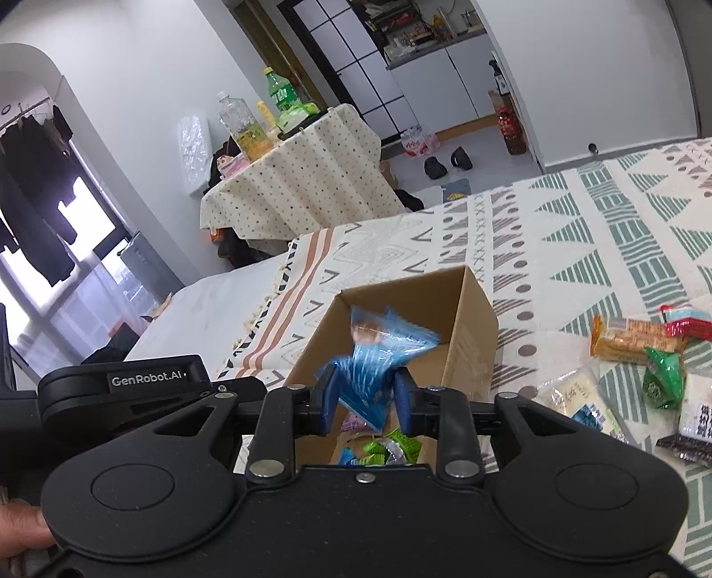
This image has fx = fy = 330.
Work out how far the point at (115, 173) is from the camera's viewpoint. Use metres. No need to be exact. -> Looks like 1.23 metres.
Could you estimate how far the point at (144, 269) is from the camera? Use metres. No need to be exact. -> That's 1.93 metres.
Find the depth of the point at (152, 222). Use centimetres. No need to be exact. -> Roughly 141 centimetres from the viewpoint.
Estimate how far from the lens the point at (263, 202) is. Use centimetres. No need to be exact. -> Its depth is about 84 centimetres.
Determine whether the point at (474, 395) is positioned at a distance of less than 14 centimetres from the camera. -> no
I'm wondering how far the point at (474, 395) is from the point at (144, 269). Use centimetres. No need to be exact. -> Straight line: 235 centimetres.
